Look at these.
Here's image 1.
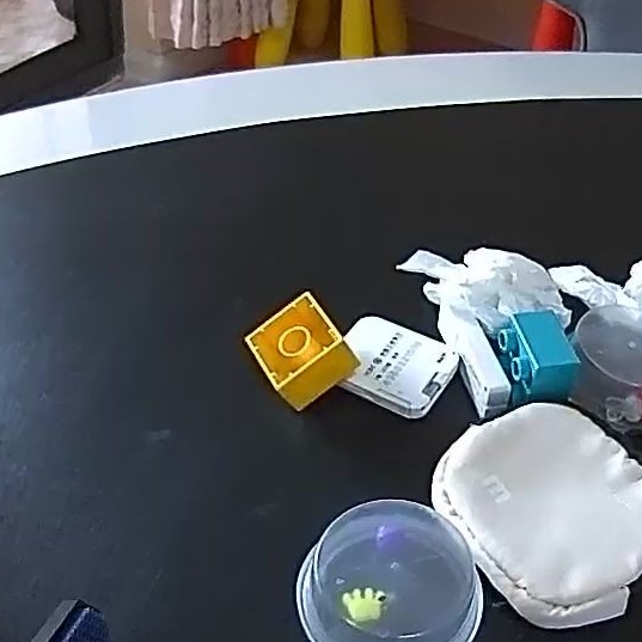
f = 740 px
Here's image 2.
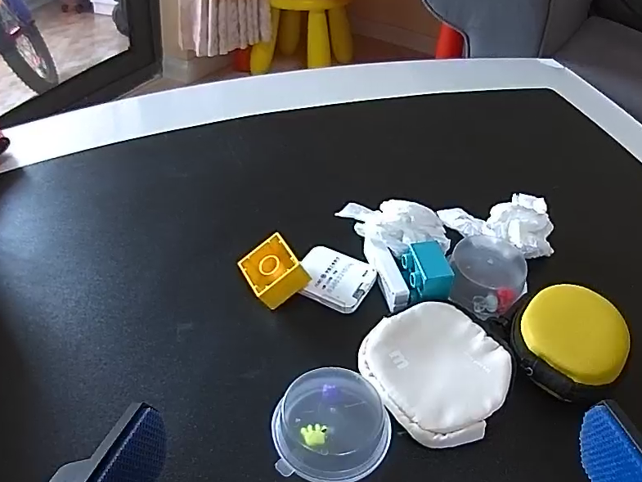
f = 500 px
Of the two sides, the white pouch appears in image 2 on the right.
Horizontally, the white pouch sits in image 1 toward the right.
